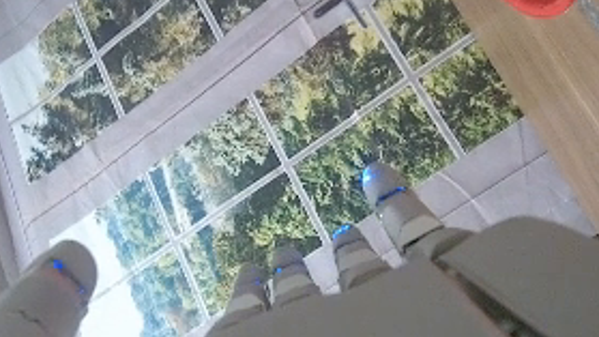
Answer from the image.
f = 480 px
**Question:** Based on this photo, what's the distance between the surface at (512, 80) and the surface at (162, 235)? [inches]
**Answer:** ~19.7 inches

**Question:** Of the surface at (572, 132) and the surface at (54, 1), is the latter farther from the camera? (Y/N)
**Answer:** Y

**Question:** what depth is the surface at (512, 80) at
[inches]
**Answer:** ~22.7 inches

